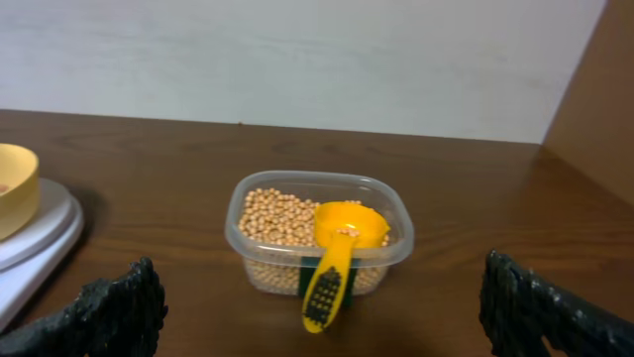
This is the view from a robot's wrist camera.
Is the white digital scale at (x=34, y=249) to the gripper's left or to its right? Left
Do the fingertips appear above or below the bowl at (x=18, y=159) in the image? Below
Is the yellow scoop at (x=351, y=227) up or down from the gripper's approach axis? Down
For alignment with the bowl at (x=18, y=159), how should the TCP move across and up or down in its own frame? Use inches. Left: 10.9 in; down: 1.5 in
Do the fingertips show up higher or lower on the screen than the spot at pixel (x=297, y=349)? Higher
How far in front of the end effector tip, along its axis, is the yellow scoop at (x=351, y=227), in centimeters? 18.9 cm
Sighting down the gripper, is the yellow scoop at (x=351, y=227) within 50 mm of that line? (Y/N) N
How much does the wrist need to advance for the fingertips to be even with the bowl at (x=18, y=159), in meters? 0.203 m
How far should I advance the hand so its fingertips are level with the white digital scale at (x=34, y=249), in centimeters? 14.3 cm
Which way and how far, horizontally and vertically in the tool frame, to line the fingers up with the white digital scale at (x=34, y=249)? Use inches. Left: 9.2 in; down: 3.7 in
